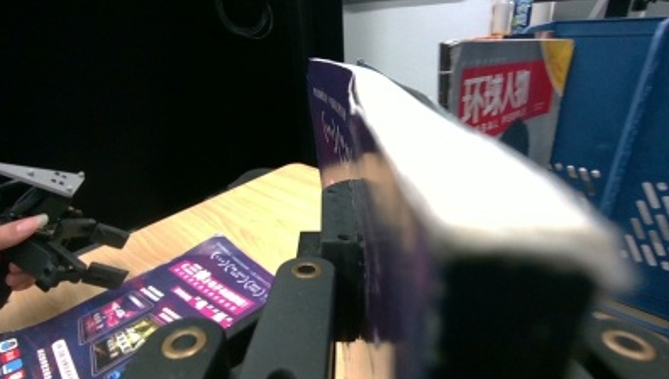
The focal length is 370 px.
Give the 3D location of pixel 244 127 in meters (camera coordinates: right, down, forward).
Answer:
(-0.437, -0.301, 1.787)

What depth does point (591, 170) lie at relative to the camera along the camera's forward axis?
35.5cm

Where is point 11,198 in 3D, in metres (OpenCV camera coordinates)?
(-0.338, 0.010, 0.381)

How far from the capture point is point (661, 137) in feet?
1.016

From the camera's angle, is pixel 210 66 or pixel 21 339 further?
pixel 210 66

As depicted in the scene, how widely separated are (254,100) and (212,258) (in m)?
1.415

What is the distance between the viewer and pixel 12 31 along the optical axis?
1.068 metres

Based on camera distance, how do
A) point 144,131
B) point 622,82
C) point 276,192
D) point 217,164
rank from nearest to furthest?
point 622,82
point 276,192
point 144,131
point 217,164

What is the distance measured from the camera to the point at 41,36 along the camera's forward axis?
3.666 ft

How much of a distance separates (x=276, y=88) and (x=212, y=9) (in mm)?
452

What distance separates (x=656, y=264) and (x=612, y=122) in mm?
143

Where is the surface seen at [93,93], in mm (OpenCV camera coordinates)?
(-840, -334, 1272)

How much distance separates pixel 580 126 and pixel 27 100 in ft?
4.781

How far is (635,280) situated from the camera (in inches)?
14.17

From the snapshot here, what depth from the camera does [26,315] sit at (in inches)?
16.80

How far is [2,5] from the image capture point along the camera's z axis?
1036 mm

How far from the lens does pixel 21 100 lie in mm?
1135

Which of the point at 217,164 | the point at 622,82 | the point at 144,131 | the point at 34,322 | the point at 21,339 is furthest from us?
the point at 217,164

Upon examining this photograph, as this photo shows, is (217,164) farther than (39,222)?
Yes

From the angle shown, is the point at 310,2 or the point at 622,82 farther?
the point at 310,2

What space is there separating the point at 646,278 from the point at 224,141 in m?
1.641

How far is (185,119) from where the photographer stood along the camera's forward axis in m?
1.562

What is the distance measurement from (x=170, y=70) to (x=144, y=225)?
679 mm
